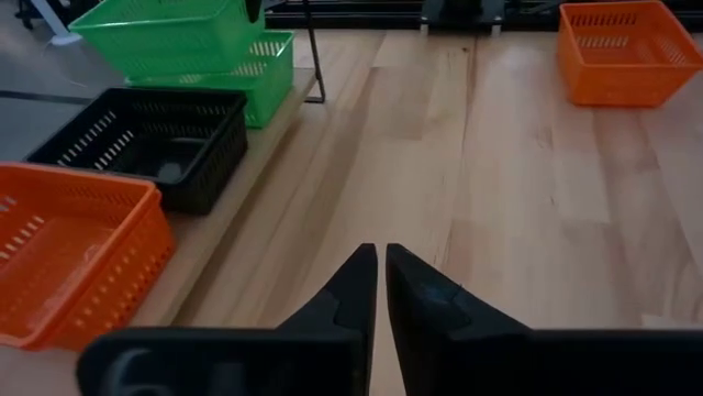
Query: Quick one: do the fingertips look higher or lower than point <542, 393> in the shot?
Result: Higher.
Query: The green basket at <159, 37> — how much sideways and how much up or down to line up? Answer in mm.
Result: left by 184 and up by 86
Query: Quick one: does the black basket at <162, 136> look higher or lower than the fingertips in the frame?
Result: Higher.
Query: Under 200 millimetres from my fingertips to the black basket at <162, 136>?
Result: No.
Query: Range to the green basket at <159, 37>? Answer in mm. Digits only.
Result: 314
